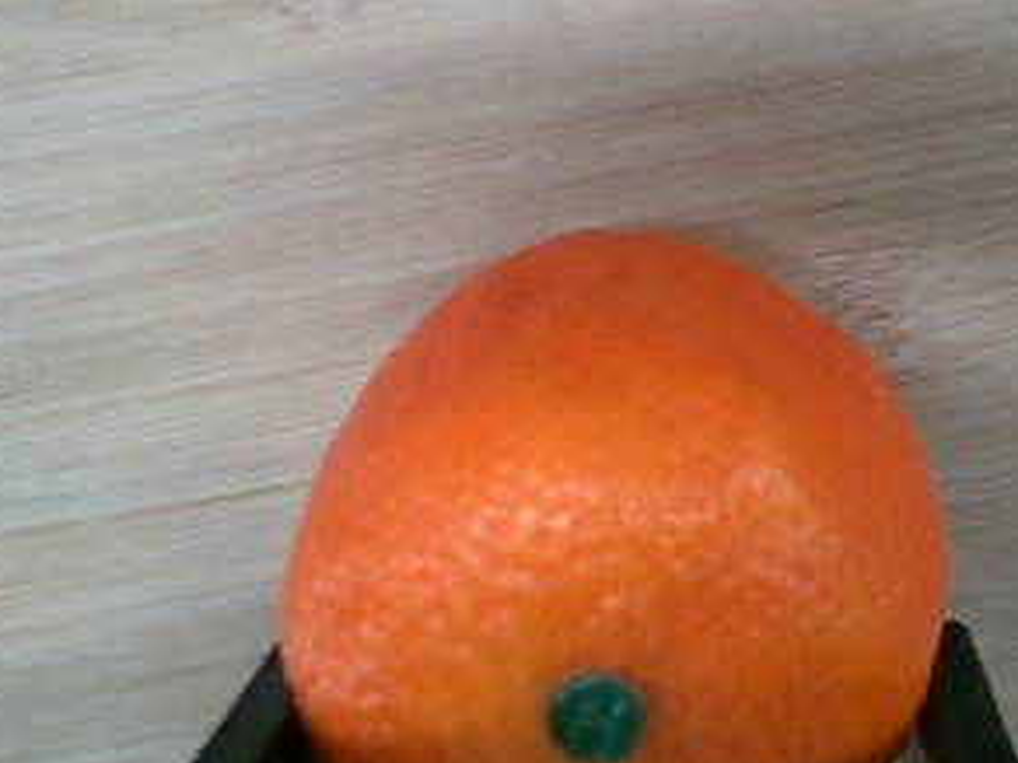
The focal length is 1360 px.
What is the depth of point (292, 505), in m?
0.175
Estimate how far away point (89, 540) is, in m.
0.177
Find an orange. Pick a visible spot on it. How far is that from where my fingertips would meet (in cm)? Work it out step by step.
Where the fingertips would meet: at (628, 744), depth ≈ 16.4 cm
Orange: at (620, 568), depth ≈ 11.8 cm
Forward = object depth - fingertip depth = 11.8 - 16.4 = -4.6 cm
Right of the fingertips ≈ 0.2 cm
Down from the fingertips ≈ -3.3 cm
Total distance = √(forward² + right² + down²) = √((-4.6)² + 0.2² + (-3.3)²) = 5.7 cm
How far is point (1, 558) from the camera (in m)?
0.177
